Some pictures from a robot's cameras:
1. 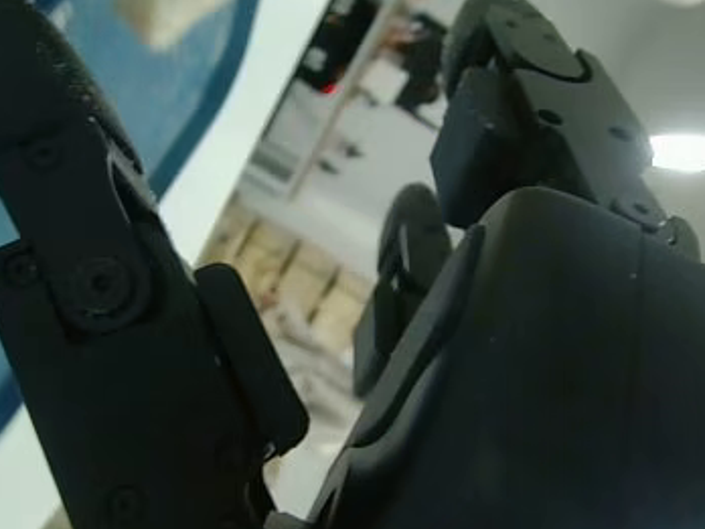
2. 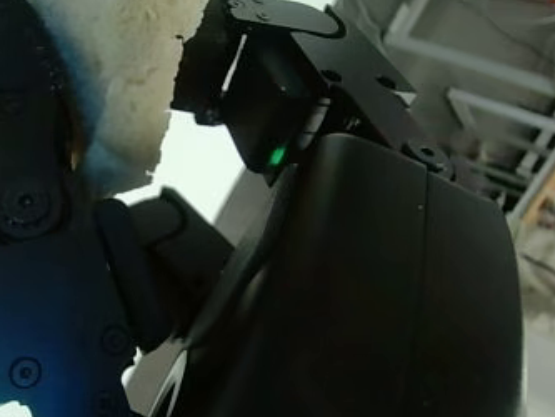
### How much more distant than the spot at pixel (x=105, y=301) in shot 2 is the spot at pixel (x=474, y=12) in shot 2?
294.5 centimeters.

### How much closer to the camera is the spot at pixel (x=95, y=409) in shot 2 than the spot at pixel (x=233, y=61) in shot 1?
24.8 centimeters.

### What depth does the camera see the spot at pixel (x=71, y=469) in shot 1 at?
6.8 centimeters.

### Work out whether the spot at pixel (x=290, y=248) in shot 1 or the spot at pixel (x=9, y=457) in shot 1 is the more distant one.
The spot at pixel (x=290, y=248) in shot 1.

